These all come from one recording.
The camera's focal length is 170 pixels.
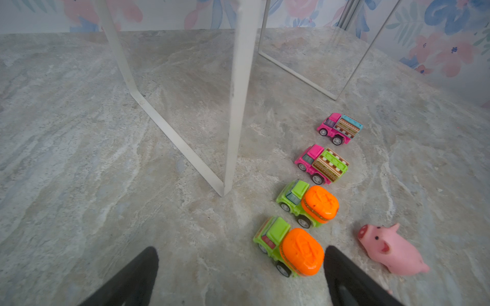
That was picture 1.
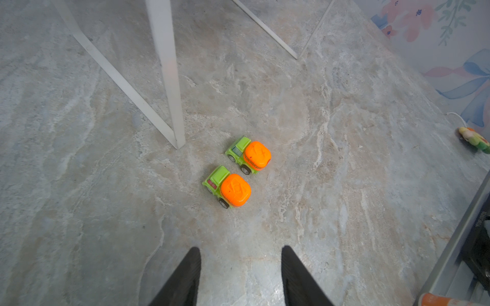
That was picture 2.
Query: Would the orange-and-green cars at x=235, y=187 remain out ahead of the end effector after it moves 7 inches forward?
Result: No.
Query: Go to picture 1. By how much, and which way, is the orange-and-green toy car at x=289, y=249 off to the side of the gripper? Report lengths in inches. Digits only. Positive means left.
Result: -1.5
